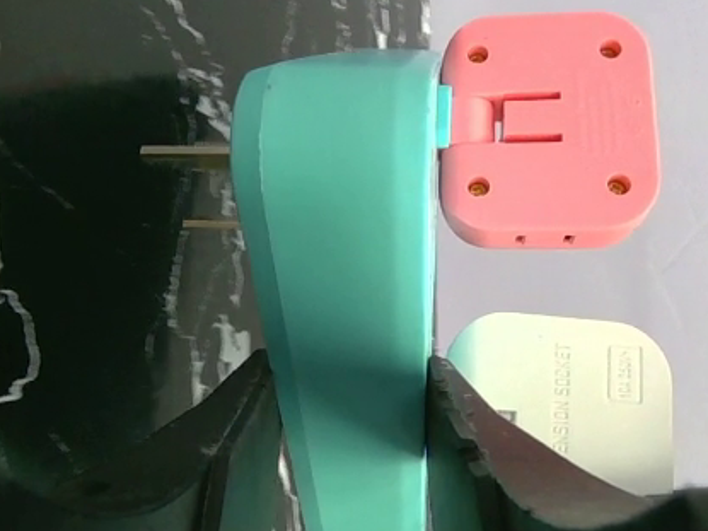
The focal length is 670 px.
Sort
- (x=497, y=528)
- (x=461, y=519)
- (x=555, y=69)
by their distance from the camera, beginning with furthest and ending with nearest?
(x=555, y=69) → (x=461, y=519) → (x=497, y=528)

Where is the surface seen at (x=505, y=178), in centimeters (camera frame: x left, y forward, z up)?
(-3.9, 17.2, 2.2)

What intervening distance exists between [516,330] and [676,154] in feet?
1.121

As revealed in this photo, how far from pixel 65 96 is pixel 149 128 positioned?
0.028 meters

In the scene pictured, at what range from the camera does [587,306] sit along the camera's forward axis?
0.469 metres

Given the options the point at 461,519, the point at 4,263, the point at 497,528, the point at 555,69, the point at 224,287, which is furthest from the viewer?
the point at 224,287

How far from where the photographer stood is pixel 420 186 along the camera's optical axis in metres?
0.101

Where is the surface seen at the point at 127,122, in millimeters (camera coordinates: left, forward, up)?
(56, 165, 35)

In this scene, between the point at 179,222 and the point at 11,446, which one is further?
the point at 179,222

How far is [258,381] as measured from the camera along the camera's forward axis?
12.1 cm

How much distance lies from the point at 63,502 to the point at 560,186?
0.139 m

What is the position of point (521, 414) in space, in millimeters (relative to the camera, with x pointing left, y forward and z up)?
(-42, 164, -37)

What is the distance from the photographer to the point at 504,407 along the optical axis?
0.165 metres

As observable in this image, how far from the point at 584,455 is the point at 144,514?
5.19 inches

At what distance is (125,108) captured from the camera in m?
0.165

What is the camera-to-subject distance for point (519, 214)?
0.559ft

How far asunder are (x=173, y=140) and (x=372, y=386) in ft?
0.312

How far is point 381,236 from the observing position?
0.344 feet

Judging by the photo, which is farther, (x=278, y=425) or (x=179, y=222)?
(x=179, y=222)

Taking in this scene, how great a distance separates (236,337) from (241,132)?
121 millimetres

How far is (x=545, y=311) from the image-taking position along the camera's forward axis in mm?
474

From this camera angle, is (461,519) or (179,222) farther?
(179,222)

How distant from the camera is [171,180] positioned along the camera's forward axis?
0.597ft
